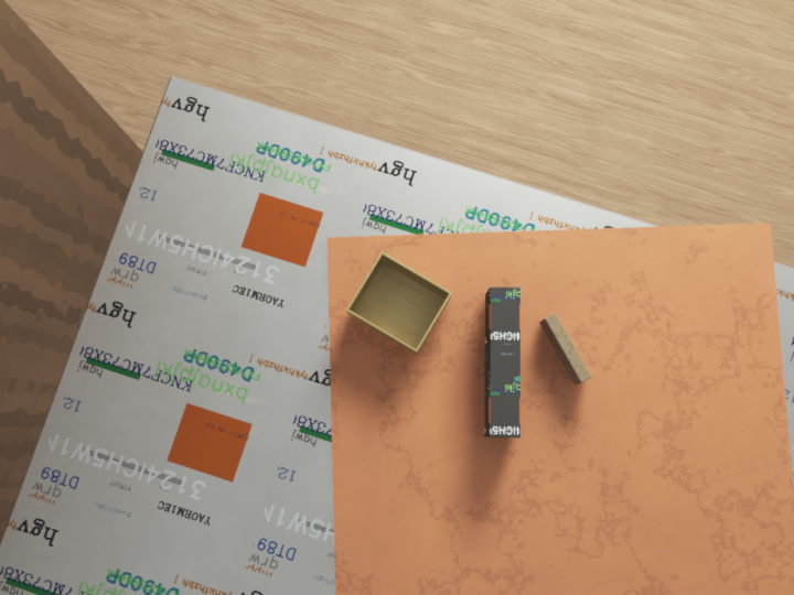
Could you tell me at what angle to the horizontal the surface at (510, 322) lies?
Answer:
0°
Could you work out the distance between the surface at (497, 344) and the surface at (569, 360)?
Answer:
2.5in
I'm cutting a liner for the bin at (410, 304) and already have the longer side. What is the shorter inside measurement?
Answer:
2.1in
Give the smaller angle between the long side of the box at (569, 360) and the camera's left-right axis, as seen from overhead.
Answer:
61°
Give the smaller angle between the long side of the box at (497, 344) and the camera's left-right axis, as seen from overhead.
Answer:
89°
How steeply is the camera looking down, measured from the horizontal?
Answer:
82°
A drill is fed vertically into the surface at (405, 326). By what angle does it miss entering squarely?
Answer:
0°
